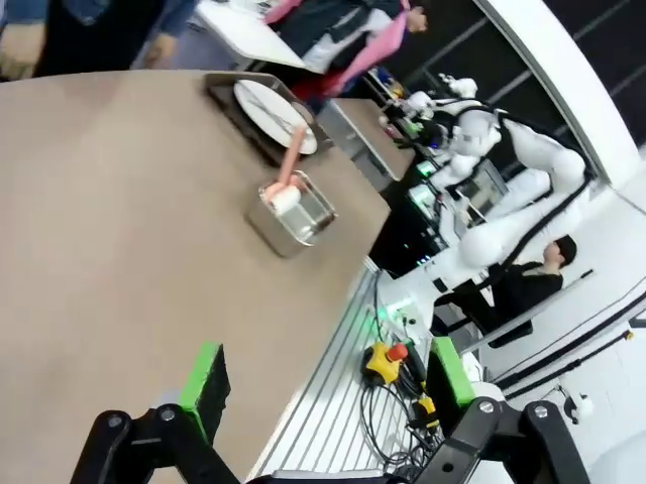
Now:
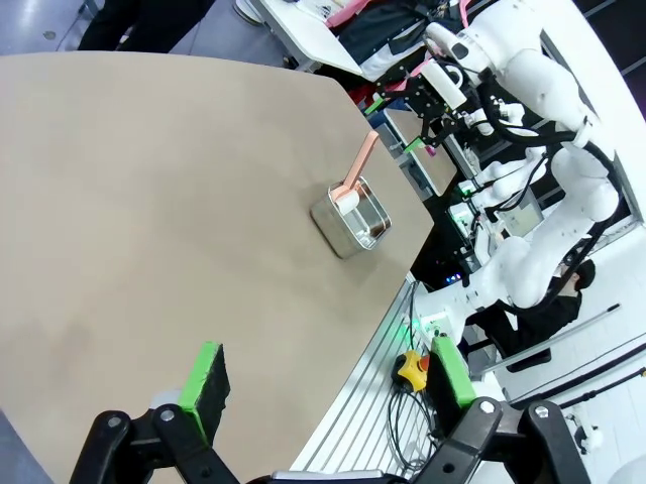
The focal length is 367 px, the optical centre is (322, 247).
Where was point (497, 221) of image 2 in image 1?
[460, 198]
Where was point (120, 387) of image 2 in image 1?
[56, 416]
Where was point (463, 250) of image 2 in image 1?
[430, 231]
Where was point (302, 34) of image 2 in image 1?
[237, 34]
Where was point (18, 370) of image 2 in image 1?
out of view
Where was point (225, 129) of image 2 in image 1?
[151, 140]
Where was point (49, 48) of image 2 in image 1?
out of view
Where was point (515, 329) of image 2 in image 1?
[491, 305]
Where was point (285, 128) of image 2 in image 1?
[217, 131]
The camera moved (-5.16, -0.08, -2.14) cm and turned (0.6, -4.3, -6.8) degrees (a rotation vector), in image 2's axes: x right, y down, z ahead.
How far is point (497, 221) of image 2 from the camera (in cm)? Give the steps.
In image 1: (460, 198)
Lens distortion: too large to triangulate
Depth ≈ 285.7 cm
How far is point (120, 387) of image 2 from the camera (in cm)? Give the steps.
In image 1: (56, 416)
Lens distortion: too large to triangulate
Depth ≈ 26.7 cm
